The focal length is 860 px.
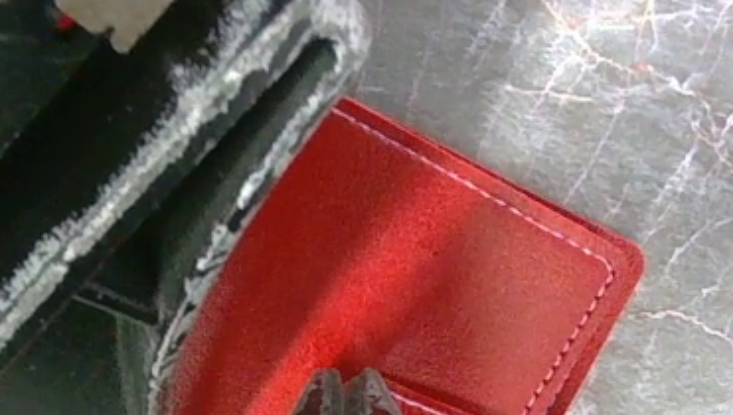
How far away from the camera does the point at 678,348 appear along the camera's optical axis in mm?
174

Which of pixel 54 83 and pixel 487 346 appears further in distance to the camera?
pixel 487 346

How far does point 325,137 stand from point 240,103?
8.2 cm

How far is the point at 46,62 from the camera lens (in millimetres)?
61

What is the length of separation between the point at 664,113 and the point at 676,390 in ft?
0.185

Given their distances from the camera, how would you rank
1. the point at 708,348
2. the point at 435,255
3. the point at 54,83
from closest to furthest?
1. the point at 54,83
2. the point at 435,255
3. the point at 708,348

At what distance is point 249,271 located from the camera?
0.503 feet

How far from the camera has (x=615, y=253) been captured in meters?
0.167

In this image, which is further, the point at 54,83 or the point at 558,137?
the point at 558,137

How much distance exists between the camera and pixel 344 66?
7.4cm

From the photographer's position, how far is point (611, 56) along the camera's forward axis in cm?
16.8

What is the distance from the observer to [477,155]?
0.554 feet

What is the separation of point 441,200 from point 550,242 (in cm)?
2.3

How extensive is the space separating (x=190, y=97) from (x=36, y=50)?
13 mm

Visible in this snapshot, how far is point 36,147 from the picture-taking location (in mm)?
77

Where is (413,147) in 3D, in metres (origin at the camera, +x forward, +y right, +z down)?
(0.153, 0.008, -0.010)

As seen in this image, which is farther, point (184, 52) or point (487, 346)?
point (487, 346)

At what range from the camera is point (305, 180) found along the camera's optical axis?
0.500 ft

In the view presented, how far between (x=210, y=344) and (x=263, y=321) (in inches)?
0.42

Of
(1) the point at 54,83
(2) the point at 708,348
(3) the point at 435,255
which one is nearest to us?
(1) the point at 54,83

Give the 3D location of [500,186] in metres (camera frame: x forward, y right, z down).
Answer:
(0.155, 0.024, -0.003)

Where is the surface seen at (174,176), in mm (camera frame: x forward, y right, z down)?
(72, -16, -2)
